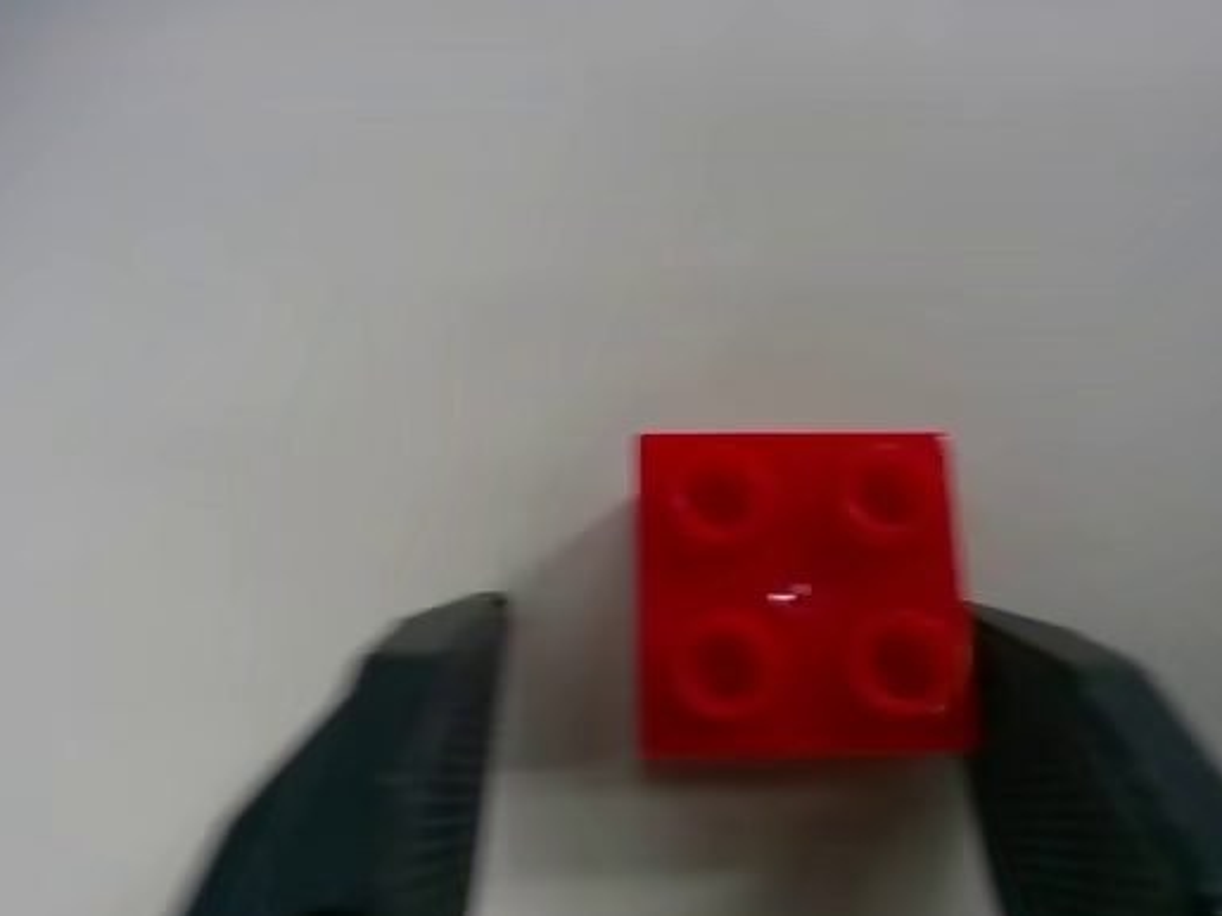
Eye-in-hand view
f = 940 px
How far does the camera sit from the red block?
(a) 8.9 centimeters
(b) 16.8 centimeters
a
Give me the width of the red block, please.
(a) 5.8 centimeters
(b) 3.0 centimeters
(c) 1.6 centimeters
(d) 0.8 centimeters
b
